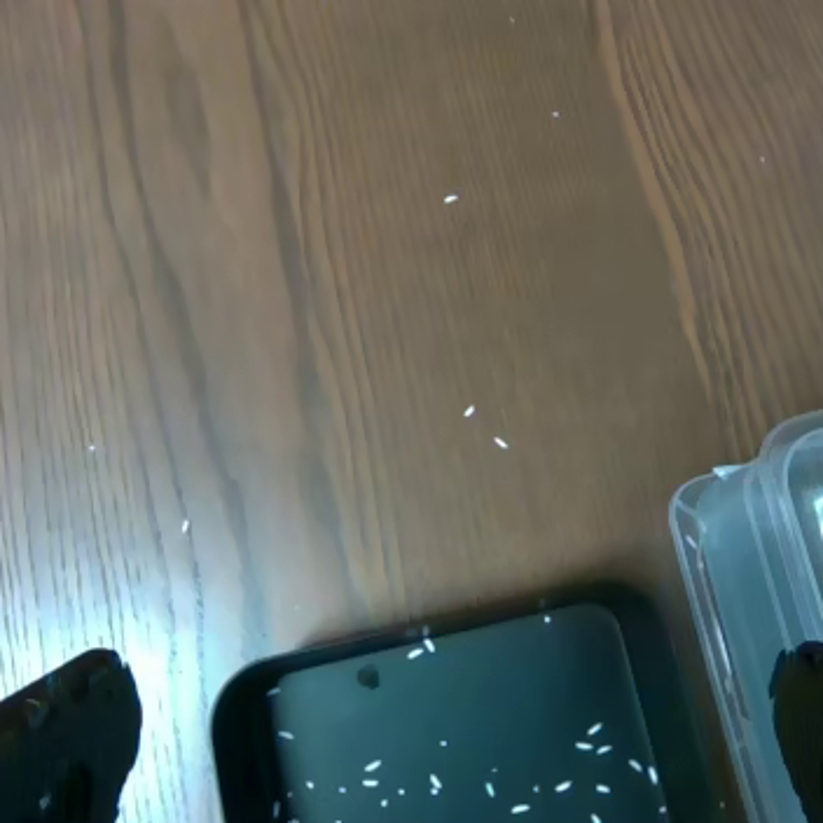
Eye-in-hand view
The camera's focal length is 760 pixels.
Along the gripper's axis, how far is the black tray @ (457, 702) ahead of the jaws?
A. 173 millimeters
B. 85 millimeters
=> A
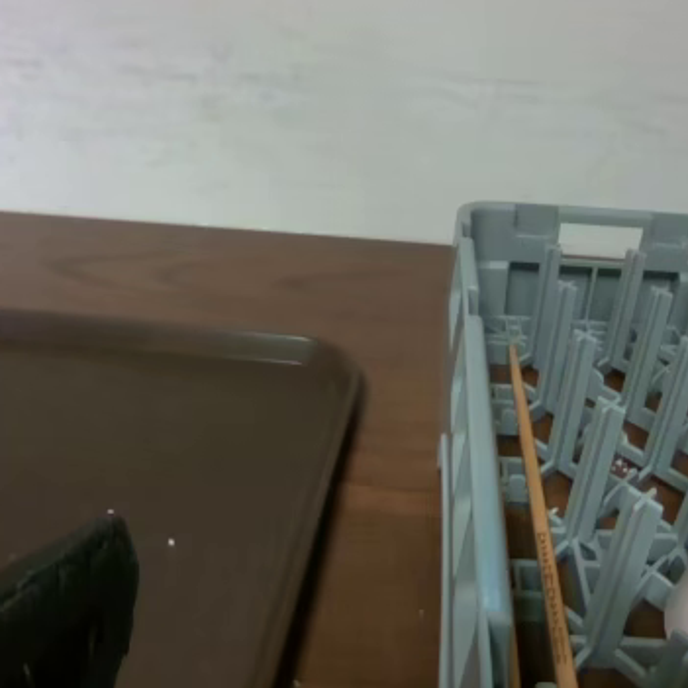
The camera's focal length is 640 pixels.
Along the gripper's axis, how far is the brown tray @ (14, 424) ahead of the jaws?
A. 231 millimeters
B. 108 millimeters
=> A
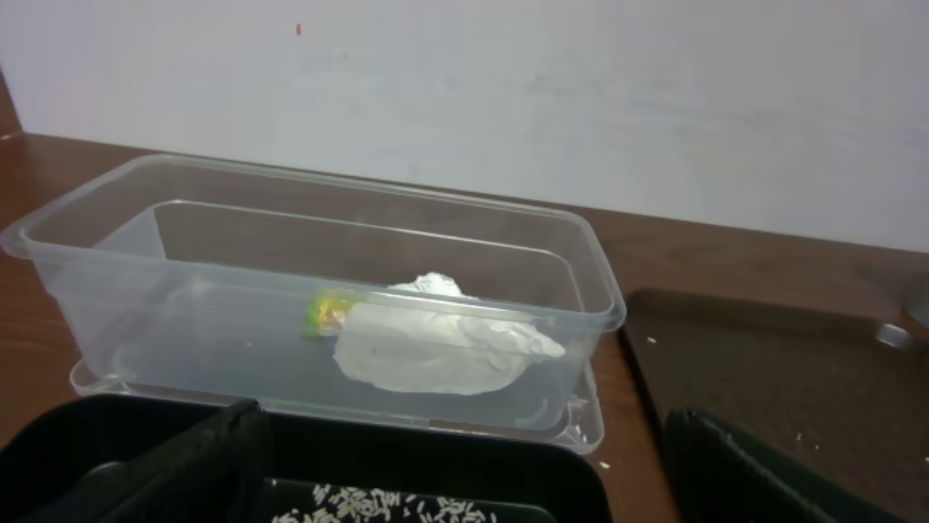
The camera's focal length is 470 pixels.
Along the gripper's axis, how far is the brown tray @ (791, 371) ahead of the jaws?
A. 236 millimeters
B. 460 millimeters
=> A
